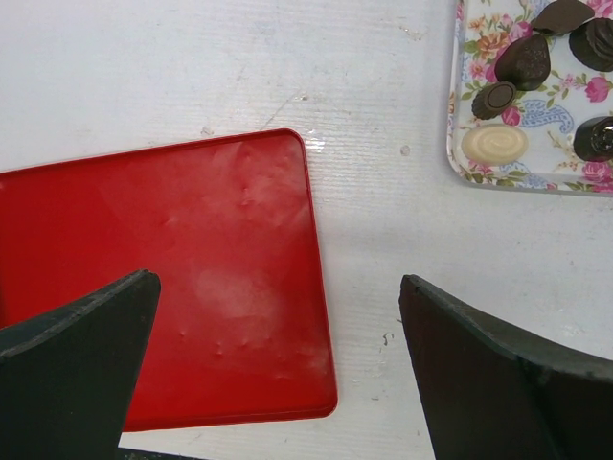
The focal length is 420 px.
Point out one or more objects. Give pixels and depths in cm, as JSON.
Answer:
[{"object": "flat red lid", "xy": [175, 269], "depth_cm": 29.7}]

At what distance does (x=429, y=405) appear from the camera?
0.388 ft

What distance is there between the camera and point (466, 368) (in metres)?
0.093

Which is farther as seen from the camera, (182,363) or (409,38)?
(182,363)

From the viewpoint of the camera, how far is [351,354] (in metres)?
0.295

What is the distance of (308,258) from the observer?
0.954 ft

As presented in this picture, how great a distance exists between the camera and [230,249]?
0.964ft

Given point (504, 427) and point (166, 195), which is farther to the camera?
point (166, 195)

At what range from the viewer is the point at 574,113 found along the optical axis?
0.888 ft

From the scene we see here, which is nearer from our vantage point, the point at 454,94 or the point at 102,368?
the point at 102,368

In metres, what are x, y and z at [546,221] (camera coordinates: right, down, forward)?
(0.160, -0.005, 0.280)

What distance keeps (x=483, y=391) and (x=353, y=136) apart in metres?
0.221

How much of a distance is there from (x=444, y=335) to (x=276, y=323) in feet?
0.661

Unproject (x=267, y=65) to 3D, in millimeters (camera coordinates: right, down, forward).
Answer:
(-27, -113, 284)

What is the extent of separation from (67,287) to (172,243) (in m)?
0.090

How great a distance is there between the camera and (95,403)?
101mm

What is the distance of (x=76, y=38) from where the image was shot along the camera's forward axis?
0.290 meters

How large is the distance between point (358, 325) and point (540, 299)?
124 mm
